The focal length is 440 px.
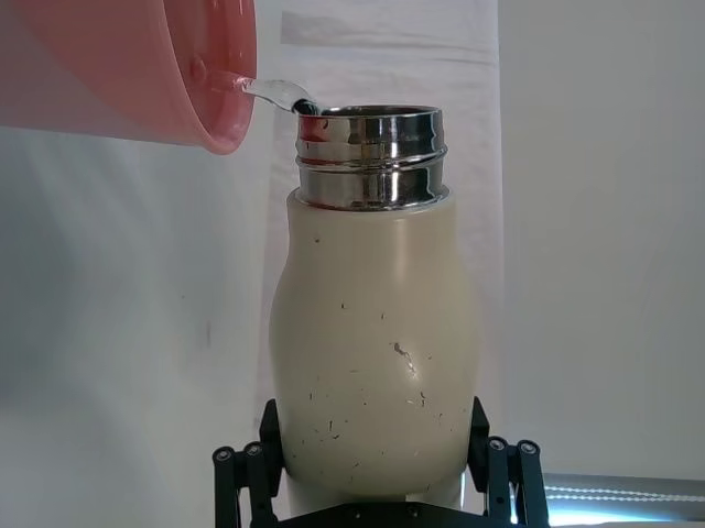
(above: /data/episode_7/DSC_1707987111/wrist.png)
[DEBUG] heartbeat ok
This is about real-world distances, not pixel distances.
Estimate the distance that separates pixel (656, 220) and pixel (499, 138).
0.286 meters
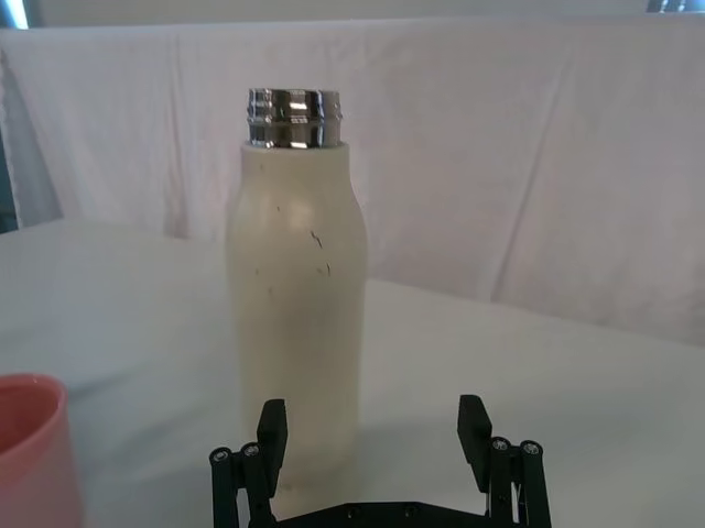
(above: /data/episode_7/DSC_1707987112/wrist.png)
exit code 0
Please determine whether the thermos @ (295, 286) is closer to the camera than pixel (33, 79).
yes
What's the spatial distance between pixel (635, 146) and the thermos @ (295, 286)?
0.431 meters
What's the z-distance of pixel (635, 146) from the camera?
0.445 meters
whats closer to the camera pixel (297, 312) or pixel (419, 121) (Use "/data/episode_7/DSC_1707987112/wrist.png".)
pixel (297, 312)
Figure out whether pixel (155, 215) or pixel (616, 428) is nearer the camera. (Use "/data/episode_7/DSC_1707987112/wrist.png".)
pixel (616, 428)
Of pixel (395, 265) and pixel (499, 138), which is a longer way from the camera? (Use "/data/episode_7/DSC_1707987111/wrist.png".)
pixel (499, 138)
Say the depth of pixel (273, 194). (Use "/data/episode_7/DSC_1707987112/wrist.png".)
0.177 meters
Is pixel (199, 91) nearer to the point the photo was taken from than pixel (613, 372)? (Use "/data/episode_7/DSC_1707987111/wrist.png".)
yes
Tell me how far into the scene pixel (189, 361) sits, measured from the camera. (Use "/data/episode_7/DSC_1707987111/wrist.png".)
0.298 meters
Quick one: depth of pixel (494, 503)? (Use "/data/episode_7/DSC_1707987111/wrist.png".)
0.135 meters
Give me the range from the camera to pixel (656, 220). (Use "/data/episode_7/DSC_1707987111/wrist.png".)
0.656 meters
